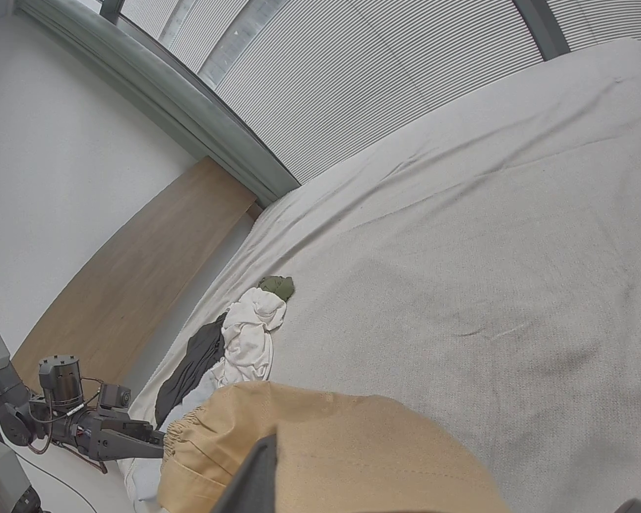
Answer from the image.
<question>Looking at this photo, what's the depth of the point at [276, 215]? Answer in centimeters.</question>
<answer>119.8 cm</answer>
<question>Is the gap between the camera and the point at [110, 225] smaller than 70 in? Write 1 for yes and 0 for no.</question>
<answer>1</answer>
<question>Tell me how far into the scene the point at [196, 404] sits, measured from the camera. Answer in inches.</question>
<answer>16.8 in</answer>
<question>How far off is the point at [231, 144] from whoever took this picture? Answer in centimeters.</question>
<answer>124.7 cm</answer>
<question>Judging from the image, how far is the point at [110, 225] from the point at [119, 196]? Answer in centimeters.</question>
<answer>16.0 cm</answer>
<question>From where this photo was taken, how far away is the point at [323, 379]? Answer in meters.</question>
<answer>0.324 m</answer>
